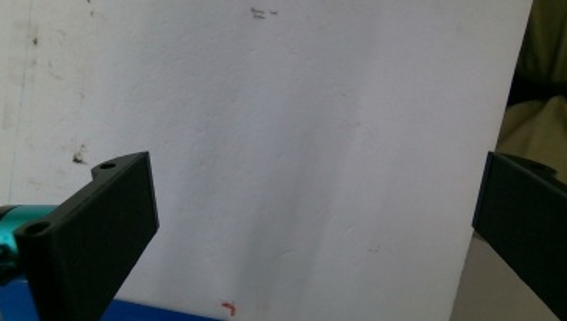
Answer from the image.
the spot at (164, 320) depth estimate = 21.2 cm.
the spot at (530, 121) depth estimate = 36.0 cm.
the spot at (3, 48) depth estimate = 20.6 cm.
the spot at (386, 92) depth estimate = 20.8 cm.
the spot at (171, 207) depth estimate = 21.6 cm.
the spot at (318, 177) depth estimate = 21.4 cm.
